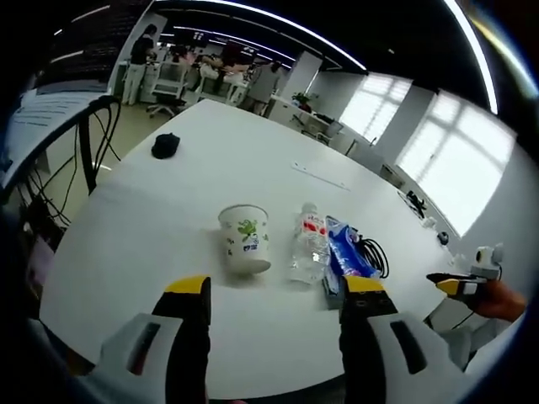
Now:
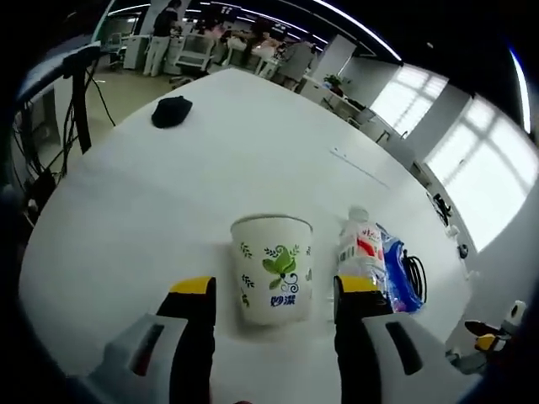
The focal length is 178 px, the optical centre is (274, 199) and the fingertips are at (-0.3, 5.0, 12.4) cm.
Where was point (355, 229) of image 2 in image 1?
[304, 217]
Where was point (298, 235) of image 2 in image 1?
[258, 215]
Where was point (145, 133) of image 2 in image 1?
[147, 163]
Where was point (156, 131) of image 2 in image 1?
[156, 161]
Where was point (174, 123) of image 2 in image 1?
[169, 154]
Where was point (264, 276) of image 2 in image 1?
[239, 236]
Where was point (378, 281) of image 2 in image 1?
[322, 248]
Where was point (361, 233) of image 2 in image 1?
[307, 218]
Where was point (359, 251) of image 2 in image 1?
[305, 230]
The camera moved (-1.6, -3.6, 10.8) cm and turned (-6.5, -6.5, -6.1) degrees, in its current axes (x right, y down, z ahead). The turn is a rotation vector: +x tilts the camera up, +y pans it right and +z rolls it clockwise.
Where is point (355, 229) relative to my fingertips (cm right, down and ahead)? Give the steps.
Same point in image 1: (304, 217)
Lens distortion: too large to triangulate
Estimated depth ≈ 21.1 cm
Right of the camera ≈ 10.5 cm
Down from the camera ≈ 3.8 cm
From the fingertips = (right, down, depth) − fingertips = (10.5, 3.8, 21.1) − (-0.3, 5.0, 12.4) = (10.8, -1.2, 8.7) cm
Would the fingertips close on that exact spot? no
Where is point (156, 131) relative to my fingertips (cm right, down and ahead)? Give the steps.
Same point in image 1: (156, 161)
Lens distortion: significant, but it mostly cancels in the depth
Corrected for the turn = (156, 161) rotated by (6.5, 6.5, 6.1) degrees = (185, 131)
Parallax in x = 185 − 156 = 29 px
Pixels from centre = 185 − 274 = -89 px
Depth = (focal length × move right − pixels from centre × move ahead) ÷ parallax = (178 × (-1.6) − (-89) × 10.8) ÷ 29 = (-284.8 − (-961.2)) ÷ 29 = 676.4 ÷ 29 = 23.3 cm
Right of the camera ≈ -19.8 cm
Down from the camera ≈ -11.4 cm
From the fingertips = (right, down, depth) − fingertips = (-19.8, -11.4, 23.3) − (-0.3, 5.0, 12.4) = (-19.5, -16.4, 10.9) cm
Would the fingertips close on that exact spot? no
